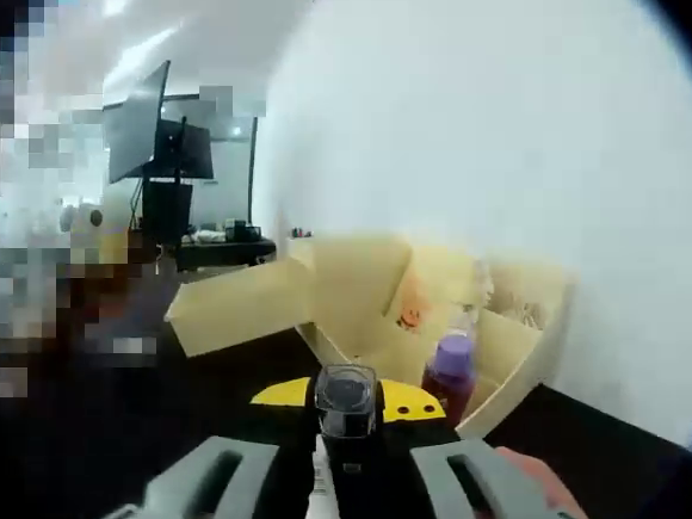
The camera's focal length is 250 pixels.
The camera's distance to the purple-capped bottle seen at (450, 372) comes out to 14.8 centimetres.
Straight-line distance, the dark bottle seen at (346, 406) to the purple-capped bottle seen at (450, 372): 9.4 centimetres.
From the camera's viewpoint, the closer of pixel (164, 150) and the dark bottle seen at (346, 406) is the dark bottle seen at (346, 406).
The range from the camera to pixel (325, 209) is 82.6 centimetres.
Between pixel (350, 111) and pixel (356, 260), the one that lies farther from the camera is pixel (350, 111).
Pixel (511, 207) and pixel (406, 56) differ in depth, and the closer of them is pixel (511, 207).
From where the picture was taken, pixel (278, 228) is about 144.1 centimetres away.
